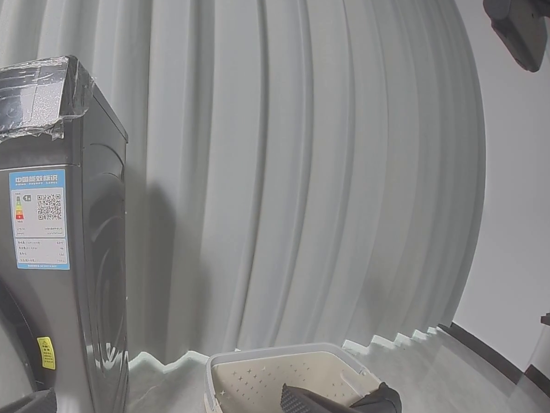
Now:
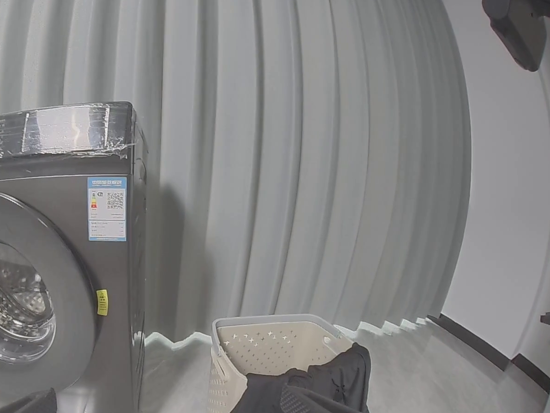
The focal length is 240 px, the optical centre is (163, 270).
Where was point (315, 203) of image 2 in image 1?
[329, 204]
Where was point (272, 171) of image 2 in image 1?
[279, 166]
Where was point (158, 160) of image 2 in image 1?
[143, 154]
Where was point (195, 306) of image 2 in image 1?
[189, 324]
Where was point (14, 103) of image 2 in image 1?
out of view
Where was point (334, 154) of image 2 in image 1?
[350, 147]
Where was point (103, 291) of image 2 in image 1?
[45, 338]
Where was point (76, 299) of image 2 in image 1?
[3, 351]
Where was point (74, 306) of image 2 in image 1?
[5, 360]
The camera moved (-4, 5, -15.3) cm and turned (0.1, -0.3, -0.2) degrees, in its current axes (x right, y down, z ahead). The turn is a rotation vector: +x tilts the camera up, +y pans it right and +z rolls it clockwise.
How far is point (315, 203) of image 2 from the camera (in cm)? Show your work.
In image 1: (329, 204)
Lens distortion: too large to triangulate
Depth ≈ 93.2 cm
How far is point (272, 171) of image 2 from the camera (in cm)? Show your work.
In image 1: (279, 166)
Lens distortion: too large to triangulate
Depth ≈ 90.6 cm
